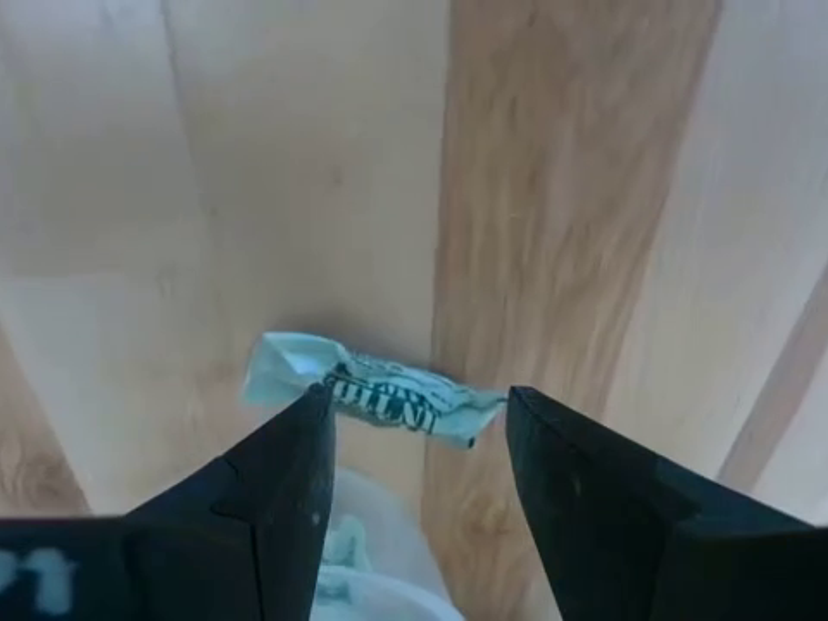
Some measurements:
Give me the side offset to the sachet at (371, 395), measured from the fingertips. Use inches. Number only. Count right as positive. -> -0.4
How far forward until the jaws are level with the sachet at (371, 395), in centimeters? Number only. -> 1.2
